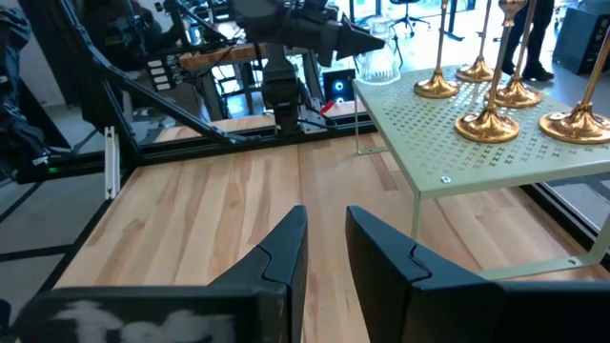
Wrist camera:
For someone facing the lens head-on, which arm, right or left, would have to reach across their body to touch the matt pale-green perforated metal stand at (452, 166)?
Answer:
Right
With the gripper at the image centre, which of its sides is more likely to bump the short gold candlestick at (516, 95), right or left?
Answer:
Right
